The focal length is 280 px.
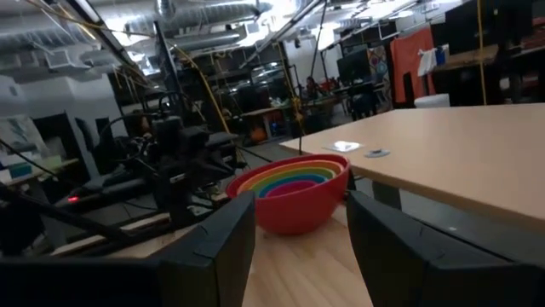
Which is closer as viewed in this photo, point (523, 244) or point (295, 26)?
point (523, 244)

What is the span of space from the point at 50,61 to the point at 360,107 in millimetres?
4726

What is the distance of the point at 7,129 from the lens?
2845 mm

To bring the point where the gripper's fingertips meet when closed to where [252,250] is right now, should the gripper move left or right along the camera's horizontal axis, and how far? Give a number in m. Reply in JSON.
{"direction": "left", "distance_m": 0.018}

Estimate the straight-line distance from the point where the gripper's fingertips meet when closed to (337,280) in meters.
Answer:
0.332

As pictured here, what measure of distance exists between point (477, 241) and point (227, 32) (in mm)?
5367

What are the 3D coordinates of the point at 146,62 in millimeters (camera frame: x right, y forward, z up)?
(-2049, 4397, 1482)

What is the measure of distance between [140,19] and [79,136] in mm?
2013

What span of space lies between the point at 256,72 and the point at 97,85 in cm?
285.0

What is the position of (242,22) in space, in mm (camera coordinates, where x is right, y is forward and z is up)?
(-574, 4902, 2365)

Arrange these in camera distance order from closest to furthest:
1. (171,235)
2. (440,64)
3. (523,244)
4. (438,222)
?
(523,244) < (438,222) < (171,235) < (440,64)

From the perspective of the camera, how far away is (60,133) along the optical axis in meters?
4.127

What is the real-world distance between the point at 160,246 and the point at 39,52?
4.932 meters

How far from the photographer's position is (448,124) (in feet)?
3.049

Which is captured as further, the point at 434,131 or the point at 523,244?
the point at 434,131

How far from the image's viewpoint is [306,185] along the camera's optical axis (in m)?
0.641

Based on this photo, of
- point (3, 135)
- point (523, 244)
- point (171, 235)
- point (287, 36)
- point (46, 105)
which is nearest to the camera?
point (523, 244)

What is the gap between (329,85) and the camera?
201.52 inches

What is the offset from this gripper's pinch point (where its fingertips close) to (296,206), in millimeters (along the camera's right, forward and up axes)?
(28, 368, -71)

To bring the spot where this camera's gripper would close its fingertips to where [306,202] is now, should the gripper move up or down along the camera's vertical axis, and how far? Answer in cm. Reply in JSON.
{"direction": "down", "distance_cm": 6.4}

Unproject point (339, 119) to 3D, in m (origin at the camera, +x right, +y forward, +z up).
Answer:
(1.139, 4.824, 0.616)

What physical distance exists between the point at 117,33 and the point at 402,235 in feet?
14.468

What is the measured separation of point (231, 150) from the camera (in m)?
0.637

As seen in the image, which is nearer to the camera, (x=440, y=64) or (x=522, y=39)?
(x=522, y=39)

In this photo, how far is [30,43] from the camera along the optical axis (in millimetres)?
3685

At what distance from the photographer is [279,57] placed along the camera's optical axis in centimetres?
550.4

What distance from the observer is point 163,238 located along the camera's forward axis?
27.07 inches
